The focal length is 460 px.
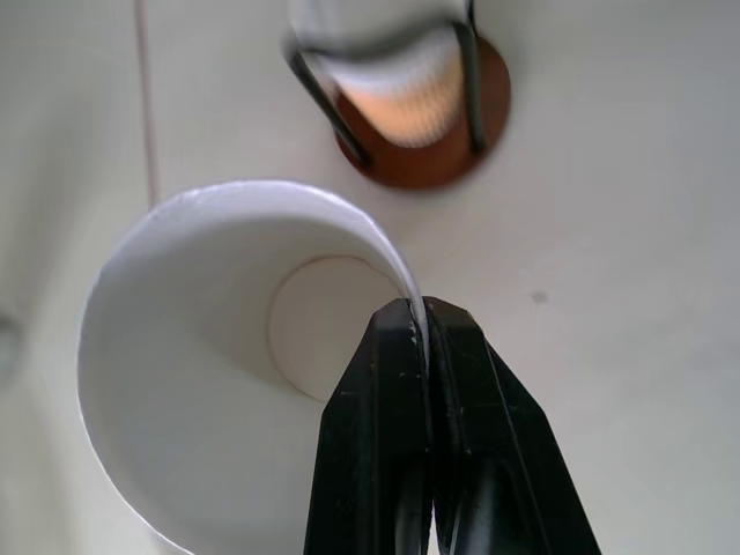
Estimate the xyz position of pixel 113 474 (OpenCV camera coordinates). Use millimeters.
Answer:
(-51, 39, 89)

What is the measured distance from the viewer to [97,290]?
0.09 m

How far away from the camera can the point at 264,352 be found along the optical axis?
162 millimetres

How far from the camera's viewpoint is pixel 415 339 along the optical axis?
0.07m

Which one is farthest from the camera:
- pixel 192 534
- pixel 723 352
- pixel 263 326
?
pixel 723 352

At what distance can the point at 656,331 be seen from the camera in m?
0.22

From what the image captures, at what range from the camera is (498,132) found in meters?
0.24

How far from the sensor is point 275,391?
155mm

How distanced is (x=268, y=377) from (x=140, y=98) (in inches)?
9.82

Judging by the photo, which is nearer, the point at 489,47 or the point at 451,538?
the point at 451,538

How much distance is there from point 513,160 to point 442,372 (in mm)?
202

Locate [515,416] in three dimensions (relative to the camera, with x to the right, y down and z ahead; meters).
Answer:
(0.020, 0.019, 0.063)

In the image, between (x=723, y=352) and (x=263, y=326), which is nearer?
(x=263, y=326)

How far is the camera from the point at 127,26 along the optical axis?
0.32 meters

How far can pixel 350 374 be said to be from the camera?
6.9 centimetres

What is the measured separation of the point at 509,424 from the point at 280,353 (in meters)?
0.12

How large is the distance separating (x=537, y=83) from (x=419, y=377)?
227 millimetres

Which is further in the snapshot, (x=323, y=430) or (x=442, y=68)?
(x=442, y=68)

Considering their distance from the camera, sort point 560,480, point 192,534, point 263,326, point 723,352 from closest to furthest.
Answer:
point 560,480 → point 192,534 → point 263,326 → point 723,352

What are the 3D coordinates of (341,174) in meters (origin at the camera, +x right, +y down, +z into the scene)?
(-0.017, -0.061, 0.266)

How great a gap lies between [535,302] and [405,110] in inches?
4.60

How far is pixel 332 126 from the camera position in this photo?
10.58 inches

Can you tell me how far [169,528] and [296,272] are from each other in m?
0.09
